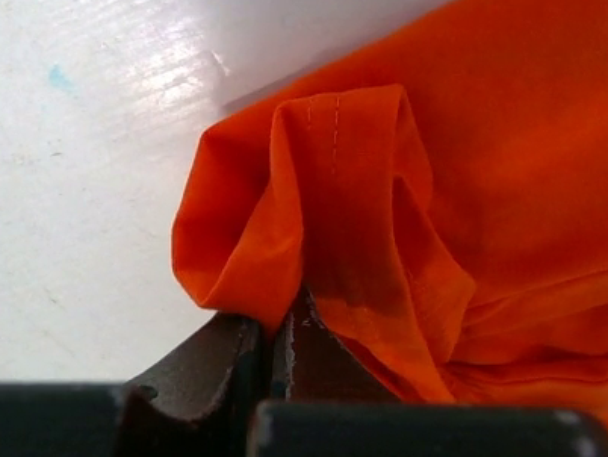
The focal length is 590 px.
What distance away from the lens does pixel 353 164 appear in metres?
0.129

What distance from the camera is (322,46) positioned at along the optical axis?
13.3 centimetres

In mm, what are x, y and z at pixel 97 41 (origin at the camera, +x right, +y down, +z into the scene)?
(-47, -42, 132)

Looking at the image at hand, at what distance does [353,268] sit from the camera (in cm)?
14.2

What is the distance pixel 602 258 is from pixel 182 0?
130mm

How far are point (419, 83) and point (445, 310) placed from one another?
6.5 centimetres

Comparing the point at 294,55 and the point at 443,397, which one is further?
the point at 443,397

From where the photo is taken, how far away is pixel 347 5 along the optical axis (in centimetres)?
12.7

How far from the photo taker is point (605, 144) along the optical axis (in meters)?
0.147

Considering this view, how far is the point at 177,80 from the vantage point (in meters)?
0.139

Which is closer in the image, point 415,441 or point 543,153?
point 415,441

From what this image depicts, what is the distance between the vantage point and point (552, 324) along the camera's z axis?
0.187m

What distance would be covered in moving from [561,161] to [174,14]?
10.1cm

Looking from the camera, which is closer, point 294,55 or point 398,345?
point 294,55

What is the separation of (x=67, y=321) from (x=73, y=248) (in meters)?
0.036

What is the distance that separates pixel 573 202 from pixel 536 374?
0.067 metres

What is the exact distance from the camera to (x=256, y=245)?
124mm

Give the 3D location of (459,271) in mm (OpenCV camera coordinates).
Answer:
(41, 11, 158)

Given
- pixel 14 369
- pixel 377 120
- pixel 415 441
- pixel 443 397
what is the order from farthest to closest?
pixel 14 369, pixel 443 397, pixel 377 120, pixel 415 441

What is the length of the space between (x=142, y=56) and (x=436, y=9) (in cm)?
6.7

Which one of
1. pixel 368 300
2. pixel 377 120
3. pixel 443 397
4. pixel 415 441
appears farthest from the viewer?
pixel 443 397

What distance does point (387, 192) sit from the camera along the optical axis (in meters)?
0.132

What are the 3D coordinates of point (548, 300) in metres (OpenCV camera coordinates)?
(0.072, 0.021, 0.176)
